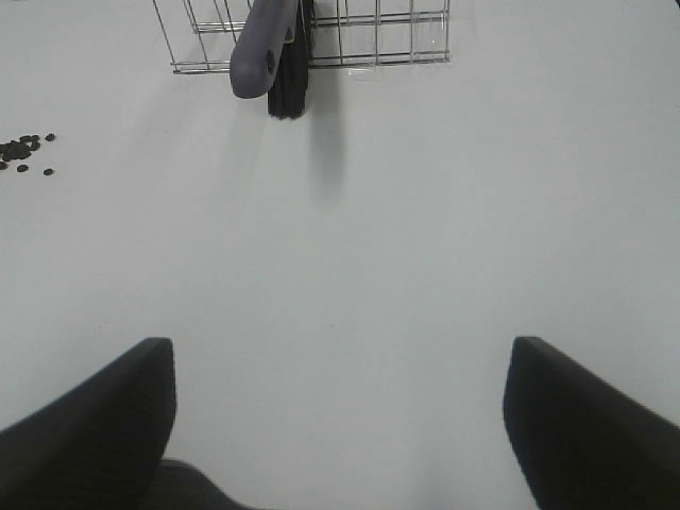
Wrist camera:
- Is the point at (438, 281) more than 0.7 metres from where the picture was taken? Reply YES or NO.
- NO.
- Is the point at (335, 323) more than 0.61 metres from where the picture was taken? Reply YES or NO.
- NO.
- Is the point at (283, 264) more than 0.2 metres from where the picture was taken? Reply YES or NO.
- YES.
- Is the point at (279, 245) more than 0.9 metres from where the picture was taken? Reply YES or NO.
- NO.
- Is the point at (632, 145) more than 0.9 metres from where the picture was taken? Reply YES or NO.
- NO.
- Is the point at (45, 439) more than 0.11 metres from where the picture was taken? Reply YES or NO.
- NO.
